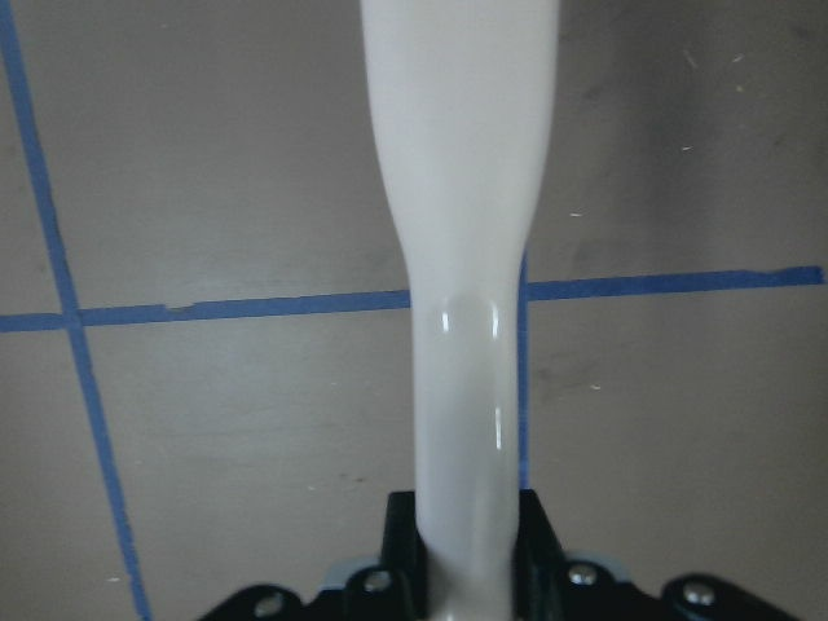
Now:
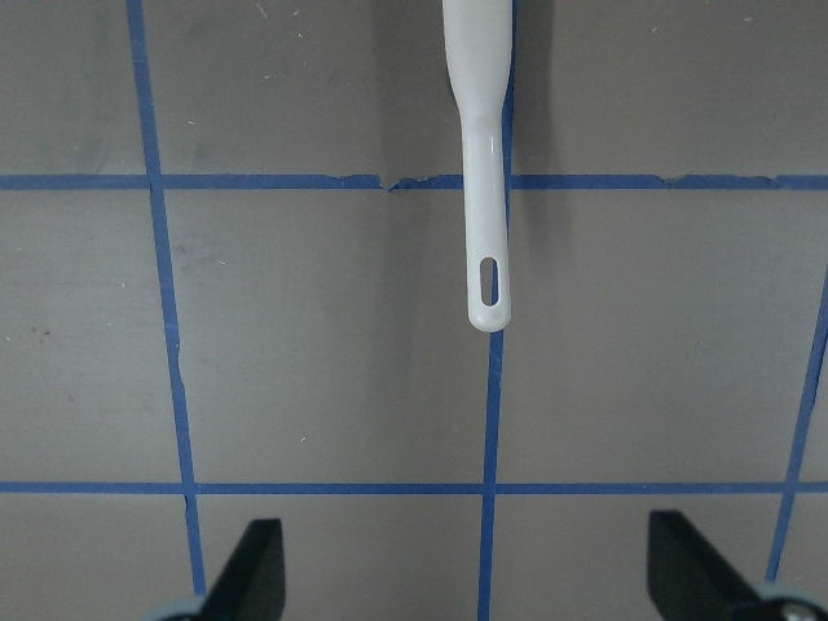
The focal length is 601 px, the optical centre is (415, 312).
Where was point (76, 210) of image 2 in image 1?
[412, 330]
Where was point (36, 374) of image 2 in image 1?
[344, 524]
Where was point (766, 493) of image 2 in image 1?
out of view
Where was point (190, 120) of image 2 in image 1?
[575, 211]
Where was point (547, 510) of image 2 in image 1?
out of view
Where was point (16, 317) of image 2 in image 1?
[323, 460]
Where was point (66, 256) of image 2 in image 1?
[394, 386]
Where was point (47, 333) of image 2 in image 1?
[361, 477]
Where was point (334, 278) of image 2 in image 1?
[742, 398]
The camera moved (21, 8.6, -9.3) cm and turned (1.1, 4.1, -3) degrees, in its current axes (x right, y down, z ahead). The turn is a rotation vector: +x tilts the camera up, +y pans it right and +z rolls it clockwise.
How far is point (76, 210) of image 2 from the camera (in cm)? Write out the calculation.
Match in image 1: (412, 330)
Lens distortion: small
Without the rotation = (412, 330) rotated by (-1.1, -4.1, 3) degrees = (368, 340)
Disparity in x = 368 - 76 = 292 px
Pixels from centre = 368 - 415 = -47 px
Depth = (focal length * move right - pixels from centre * move ahead) / disparity = (601 * 21 - (-47) * (-9.3)) / 292 = (12621 - 437.1) / 292 = 12183.9 / 292 = 41.7 cm
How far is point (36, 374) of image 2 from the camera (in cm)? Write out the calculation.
Match in image 1: (344, 524)
Lens distortion: small
Without the rotation = (344, 524) rotated by (-1.1, -4.1, 3) degrees = (288, 534)
Disparity in x = 288 - 36 = 252 px
Pixels from centre = 288 - 415 = -127 px
Depth = (focal length * move right - pixels from centre * move ahead) / disparity = (601 * 21 - (-127) * (-9.3)) / 252 = (12621 - 1181.1) / 252 = 11439.9 / 252 = 45.4 cm
